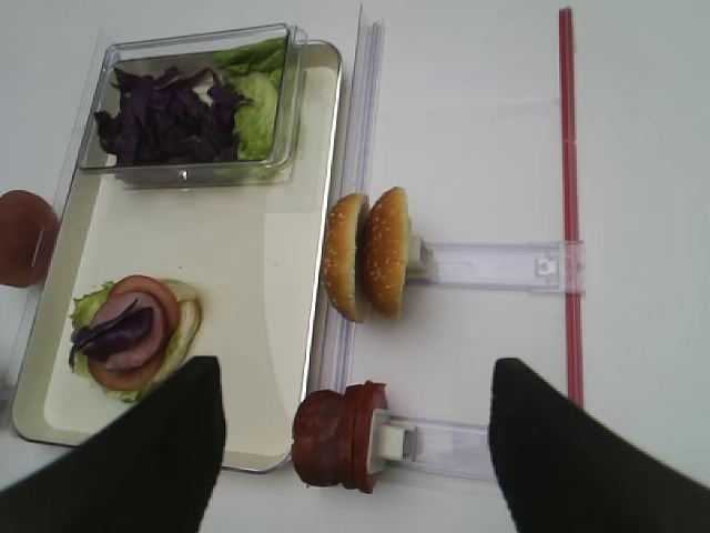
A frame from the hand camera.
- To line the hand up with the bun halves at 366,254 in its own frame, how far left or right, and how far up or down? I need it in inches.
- right 0.3 inches, down 2.5 inches
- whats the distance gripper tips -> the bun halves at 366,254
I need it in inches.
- 9.7 inches
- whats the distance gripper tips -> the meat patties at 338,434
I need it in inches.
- 9.5 inches
